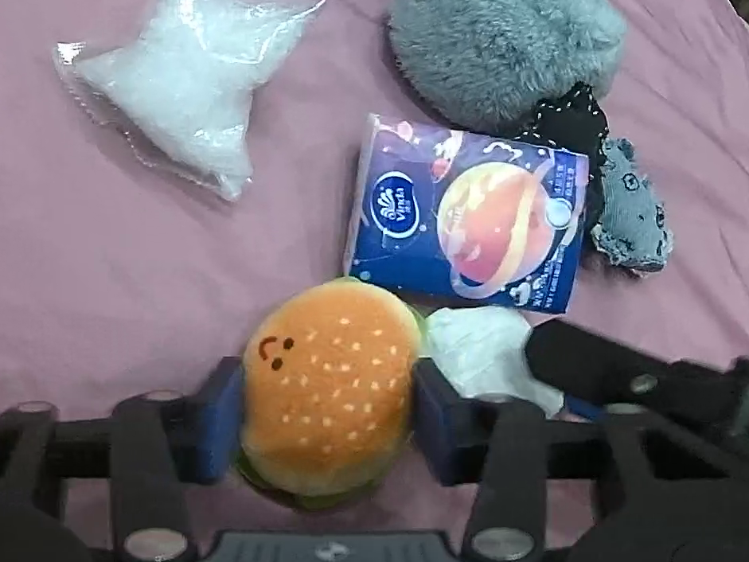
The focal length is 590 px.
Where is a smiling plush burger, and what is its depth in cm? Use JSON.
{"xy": [329, 400], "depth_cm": 12.6}
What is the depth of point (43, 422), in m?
0.086
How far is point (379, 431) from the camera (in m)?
0.126
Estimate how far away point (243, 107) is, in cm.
17.5
